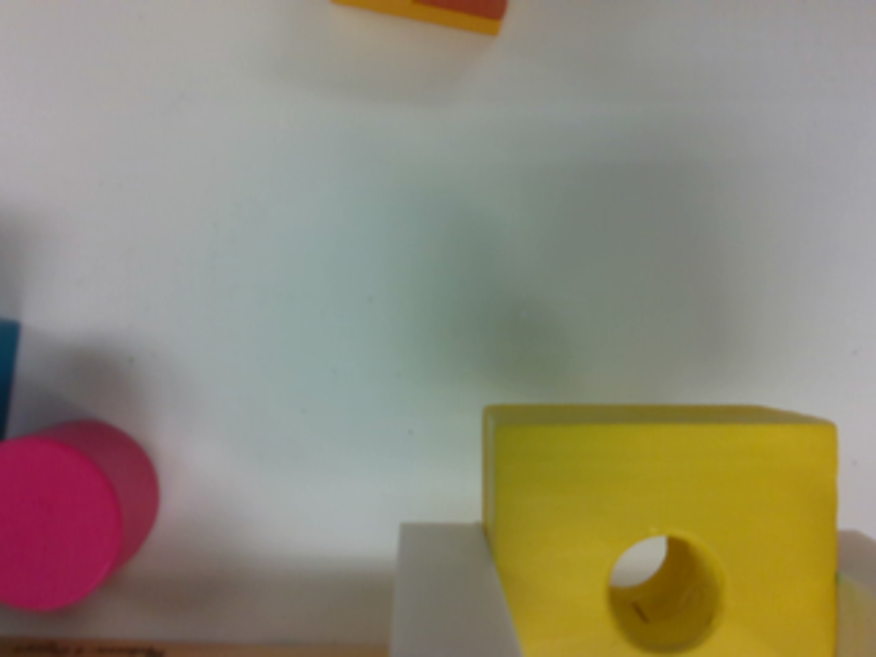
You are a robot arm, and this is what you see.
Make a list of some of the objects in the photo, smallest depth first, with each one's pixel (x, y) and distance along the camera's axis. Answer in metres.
- pink cylinder: [78, 499]; 0.169 m
- blue block: [9, 329]; 0.188 m

